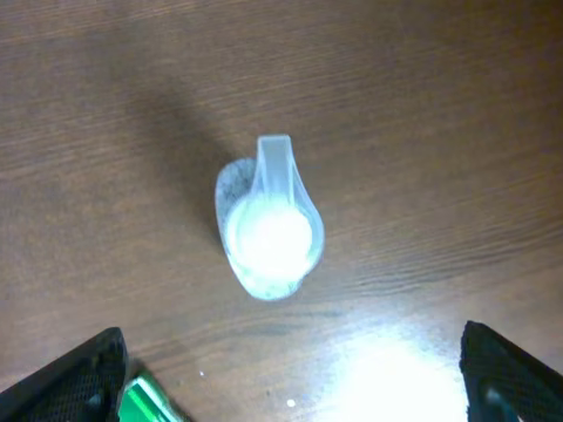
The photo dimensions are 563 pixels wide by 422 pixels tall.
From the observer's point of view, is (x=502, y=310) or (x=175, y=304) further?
(x=502, y=310)

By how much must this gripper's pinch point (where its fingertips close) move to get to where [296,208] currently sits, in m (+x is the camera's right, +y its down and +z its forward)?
(0.006, -0.036, 0.058)

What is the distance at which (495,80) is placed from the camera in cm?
35.0

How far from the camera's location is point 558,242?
362 millimetres

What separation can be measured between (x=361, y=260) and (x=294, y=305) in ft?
0.226

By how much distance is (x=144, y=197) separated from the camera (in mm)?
298

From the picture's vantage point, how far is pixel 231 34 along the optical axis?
0.309 metres

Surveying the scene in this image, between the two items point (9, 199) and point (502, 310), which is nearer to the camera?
point (9, 199)

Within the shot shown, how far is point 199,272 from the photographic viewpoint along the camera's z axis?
0.305 m

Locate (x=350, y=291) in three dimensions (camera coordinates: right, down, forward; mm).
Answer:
(59, 69, 327)

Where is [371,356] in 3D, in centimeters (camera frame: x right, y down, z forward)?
(7.8, 12.7, 33.0)

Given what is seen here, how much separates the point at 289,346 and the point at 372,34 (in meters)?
0.276

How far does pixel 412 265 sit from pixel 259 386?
166 millimetres

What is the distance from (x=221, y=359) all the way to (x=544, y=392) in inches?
10.81

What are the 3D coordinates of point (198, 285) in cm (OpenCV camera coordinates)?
(-6.6, 6.0, 30.5)

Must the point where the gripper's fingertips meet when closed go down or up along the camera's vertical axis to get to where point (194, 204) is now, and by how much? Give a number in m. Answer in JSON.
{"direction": "up", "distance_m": 0.040}

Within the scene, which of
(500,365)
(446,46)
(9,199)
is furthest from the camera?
(446,46)

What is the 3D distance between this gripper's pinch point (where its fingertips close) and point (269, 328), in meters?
0.229

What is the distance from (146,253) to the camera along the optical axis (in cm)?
29.8

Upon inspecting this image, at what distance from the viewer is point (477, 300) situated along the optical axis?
348 mm

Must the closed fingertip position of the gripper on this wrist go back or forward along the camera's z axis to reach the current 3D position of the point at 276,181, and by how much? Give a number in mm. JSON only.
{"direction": "forward", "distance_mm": 53}

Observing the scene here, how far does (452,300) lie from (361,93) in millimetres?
202

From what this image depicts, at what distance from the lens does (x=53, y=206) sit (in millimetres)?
287

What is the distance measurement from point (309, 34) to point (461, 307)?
0.907 ft

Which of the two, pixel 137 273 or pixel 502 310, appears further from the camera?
pixel 502 310

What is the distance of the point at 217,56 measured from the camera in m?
0.307

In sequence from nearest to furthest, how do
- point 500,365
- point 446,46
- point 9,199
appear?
point 500,365, point 9,199, point 446,46
